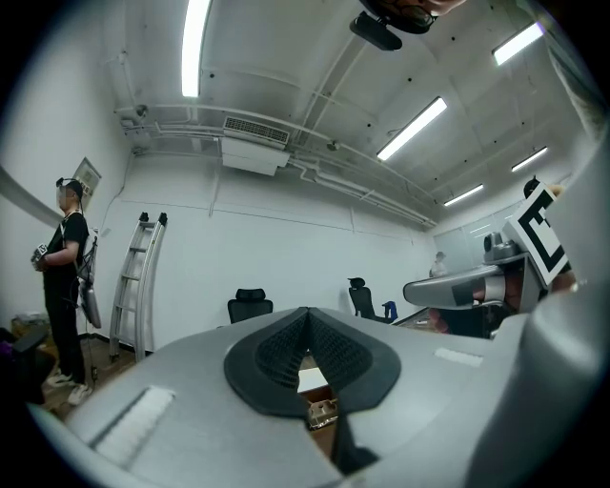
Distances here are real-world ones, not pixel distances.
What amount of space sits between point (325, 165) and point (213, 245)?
271.03 inches

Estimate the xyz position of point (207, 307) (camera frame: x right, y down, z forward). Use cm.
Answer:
(-363.3, 230.2, 413.1)

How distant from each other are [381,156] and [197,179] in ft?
26.666

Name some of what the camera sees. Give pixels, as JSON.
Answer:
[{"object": "metal implement", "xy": [321, 413]}]

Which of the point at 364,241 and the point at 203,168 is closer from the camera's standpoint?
the point at 203,168

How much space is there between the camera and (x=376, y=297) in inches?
286.65

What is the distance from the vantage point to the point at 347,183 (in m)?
6.645

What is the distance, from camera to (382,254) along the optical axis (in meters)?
8.599

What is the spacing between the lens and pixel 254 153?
16.467 ft

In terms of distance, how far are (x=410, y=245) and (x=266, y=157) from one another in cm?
1174.7

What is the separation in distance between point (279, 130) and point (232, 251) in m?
4.897

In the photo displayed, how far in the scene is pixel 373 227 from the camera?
9000mm

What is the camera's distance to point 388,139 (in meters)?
6.368

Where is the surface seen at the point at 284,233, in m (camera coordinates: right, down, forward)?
(-1.200, -0.328, 6.280)

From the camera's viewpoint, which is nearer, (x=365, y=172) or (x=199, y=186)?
(x=199, y=186)

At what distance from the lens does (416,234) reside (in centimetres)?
1154.6

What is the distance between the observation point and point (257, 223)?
590.0cm

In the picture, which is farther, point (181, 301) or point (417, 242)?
point (417, 242)
